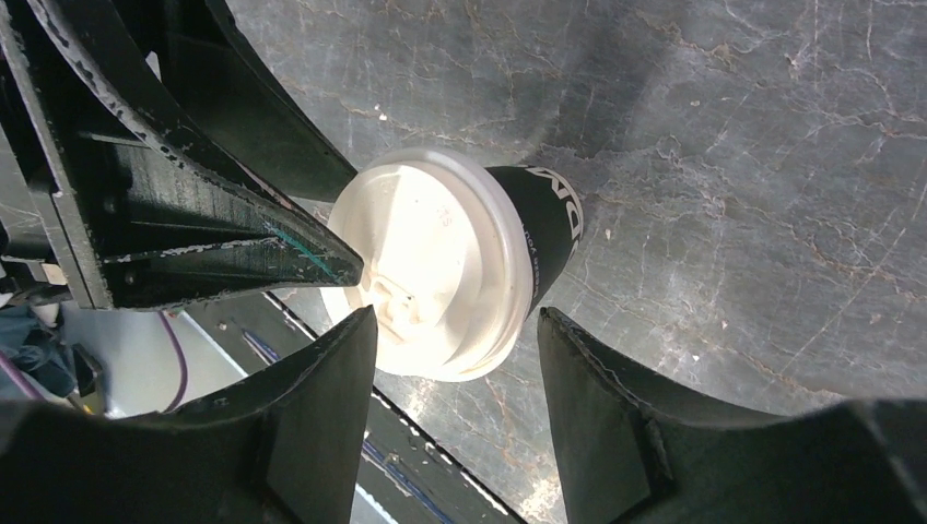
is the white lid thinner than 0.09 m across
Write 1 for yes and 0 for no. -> 1
